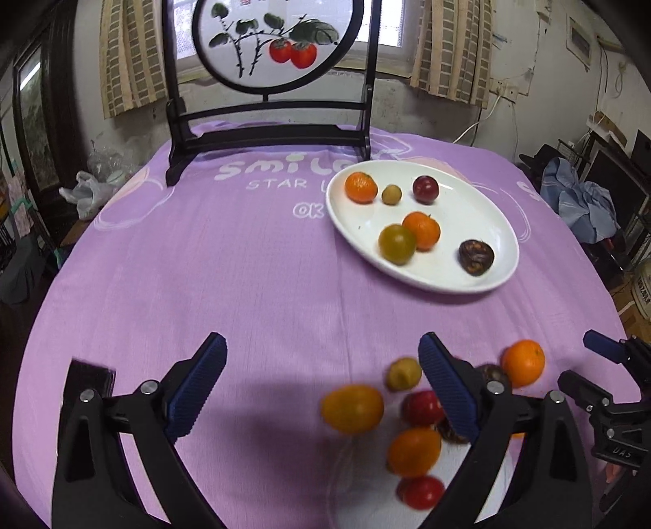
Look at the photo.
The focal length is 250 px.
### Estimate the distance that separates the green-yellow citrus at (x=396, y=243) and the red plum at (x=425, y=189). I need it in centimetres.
They're about 13.9 cm apart.

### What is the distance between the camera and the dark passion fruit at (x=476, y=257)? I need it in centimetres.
Close to 23.3 cm.

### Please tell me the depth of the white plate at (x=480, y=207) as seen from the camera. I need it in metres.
That's 0.314 m.

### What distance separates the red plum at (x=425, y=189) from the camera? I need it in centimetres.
31.2 cm from the camera.

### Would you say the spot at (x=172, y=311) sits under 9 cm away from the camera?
nope

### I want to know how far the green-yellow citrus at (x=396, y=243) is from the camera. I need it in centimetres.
Roughly 22.9 cm from the viewpoint.

